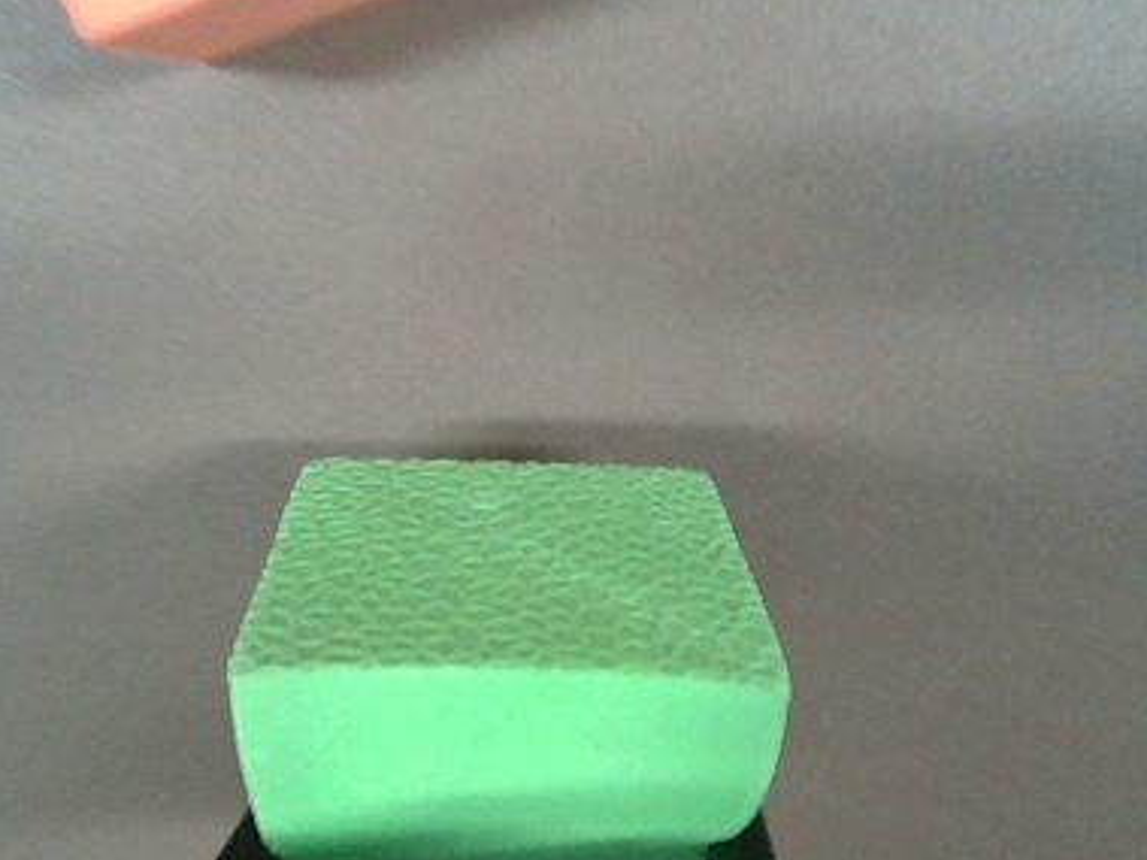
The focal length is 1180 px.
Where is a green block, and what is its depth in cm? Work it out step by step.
Pixel: (509, 685)
Opposite edges: (246, 778), (770, 778)
Size in the image = 770 - 246 = 524 px
Physical size ~ 5.6 cm
Distance from the camera = focal length * physical size / size in the image = 1180 * 5.6 / 524 = 12.6 cm
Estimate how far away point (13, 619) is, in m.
0.225
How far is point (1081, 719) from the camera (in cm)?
24.4
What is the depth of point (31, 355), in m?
0.213
